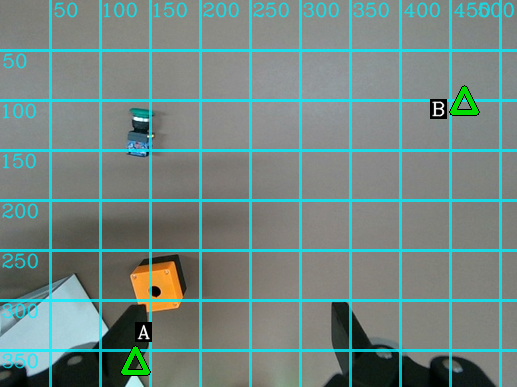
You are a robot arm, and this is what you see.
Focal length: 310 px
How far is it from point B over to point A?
61.4 cm.
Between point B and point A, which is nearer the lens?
Point A.
